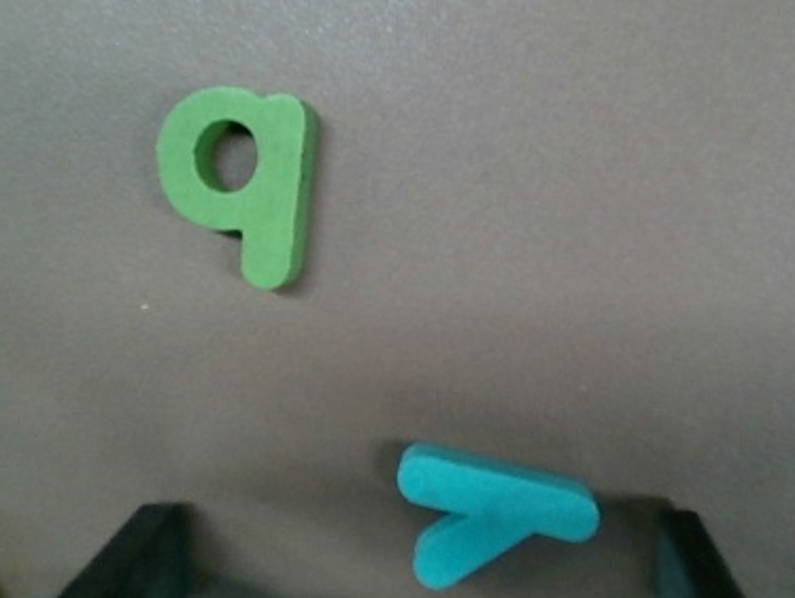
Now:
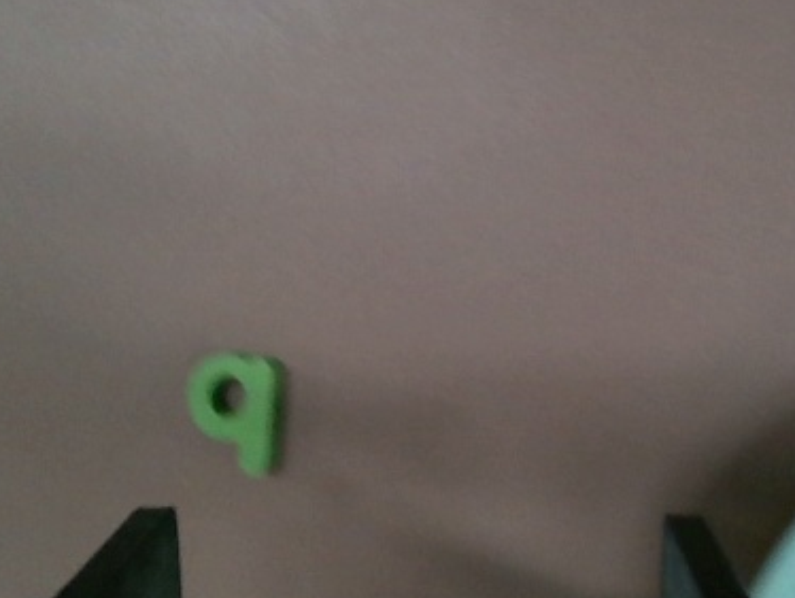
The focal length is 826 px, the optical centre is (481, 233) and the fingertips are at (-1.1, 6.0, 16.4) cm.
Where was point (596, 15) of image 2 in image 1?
out of view
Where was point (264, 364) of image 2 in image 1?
[293, 102]
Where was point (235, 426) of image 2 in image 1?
[236, 204]
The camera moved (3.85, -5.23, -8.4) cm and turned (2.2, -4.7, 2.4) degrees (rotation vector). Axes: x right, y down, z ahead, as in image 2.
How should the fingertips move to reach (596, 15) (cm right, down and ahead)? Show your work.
Same point in image 1: out of view, so can't triangulate
Estimated depth ≈ 22.8 cm
Right of the camera = (x - centre x) × depth / focal length = (596 - 481) × 22.8 / 826 = 3.2 cm
Down from the camera = (y - centre y) × depth / focal length = (15 - 233) × 22.8 / 826 = -6.0 cm
From the fingertips = (right, down, depth) - fingertips = (3.2, -6.0, 22.8) - (-1.1, 6.0, 16.4) = (4.3, -12.0, 6.4) cm
Between the fingers? no
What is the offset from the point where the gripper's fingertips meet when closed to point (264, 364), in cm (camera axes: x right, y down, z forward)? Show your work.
Same point in image 1: (293, 102)
Lens distortion: small
Corrected for the turn = (293, 102) rotated by (-2.2, 4.7, -2.4) degrees = (359, 142)
Parallax in y = 142 - 364 = -222 px
Pixels from centre = 142 - 233 = -91 px
Depth = (focal length × move down - pixels from centre × move ahead) / parallax = (826 × (-5.23) - (-91) × (-8.4)) / (-222) = (-4319.98 - 764.4) / (-222) = -5084.38 / (-222) = 22.9 cm
Right of the camera = (x - centre x) × depth / focal length = (264 - 481) × 22.9 / 826 = -6.0 cm
Down from the camera = (y - centre y) × depth / focal length = (364 - 233) × 22.9 / 826 = 3.6 cm
From the fingertips = (right, down, depth) - fingertips = (-6.0, 3.6, 22.9) - (-1.1, 6.0, 16.4) = (-4.9, -2.4, 6.5) cm
Between the fingers? no
